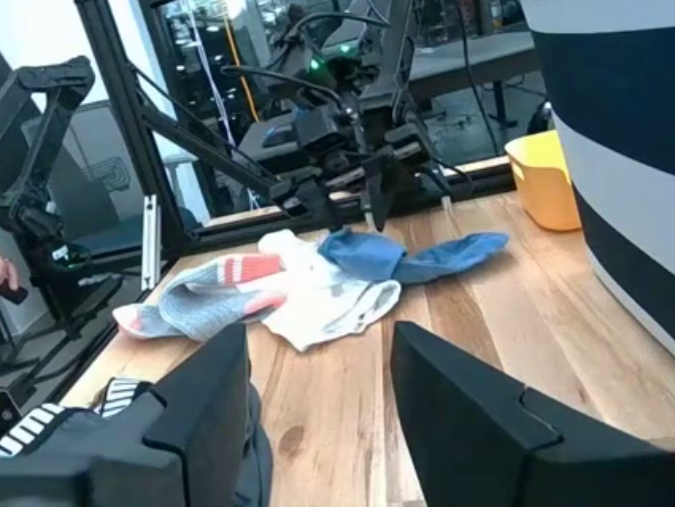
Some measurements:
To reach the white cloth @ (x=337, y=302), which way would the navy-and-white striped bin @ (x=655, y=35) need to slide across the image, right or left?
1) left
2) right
1
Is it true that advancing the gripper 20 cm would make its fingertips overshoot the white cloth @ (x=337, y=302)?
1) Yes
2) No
2
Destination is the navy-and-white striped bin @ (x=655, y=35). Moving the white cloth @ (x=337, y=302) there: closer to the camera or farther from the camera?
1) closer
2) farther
1
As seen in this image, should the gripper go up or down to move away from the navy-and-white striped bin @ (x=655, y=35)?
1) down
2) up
1
